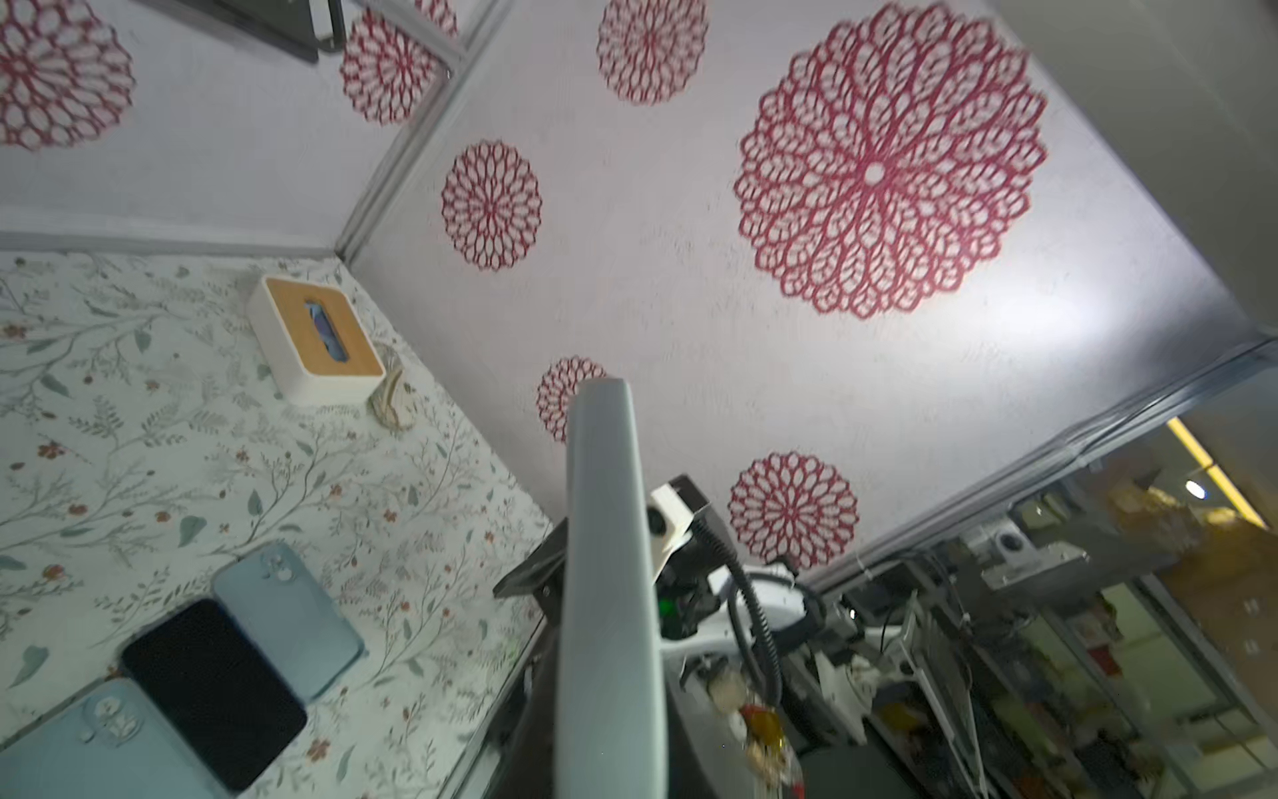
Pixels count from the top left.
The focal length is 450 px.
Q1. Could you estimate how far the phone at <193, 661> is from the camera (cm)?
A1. About 38.4 centimetres

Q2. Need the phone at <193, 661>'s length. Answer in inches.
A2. About 5.8 inches

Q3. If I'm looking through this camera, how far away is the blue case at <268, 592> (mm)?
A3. About 459 millimetres

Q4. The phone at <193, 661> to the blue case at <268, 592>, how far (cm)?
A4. About 8.0 centimetres

